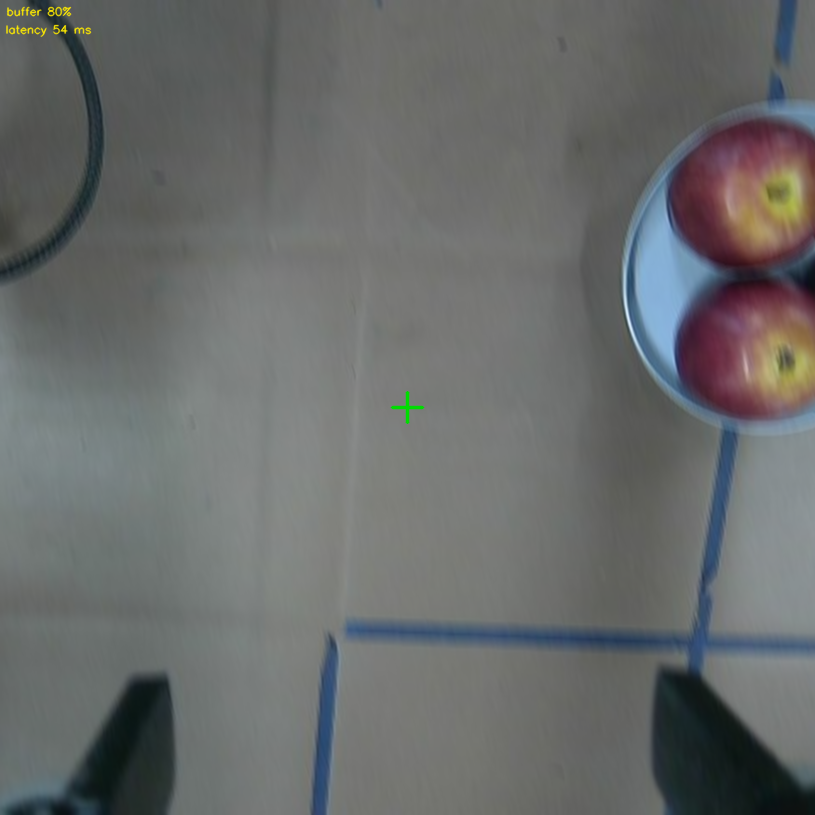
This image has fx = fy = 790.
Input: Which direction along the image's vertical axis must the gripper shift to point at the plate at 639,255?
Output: Up
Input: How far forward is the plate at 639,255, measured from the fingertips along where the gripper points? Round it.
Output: ~12 in
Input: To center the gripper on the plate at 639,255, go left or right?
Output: Right
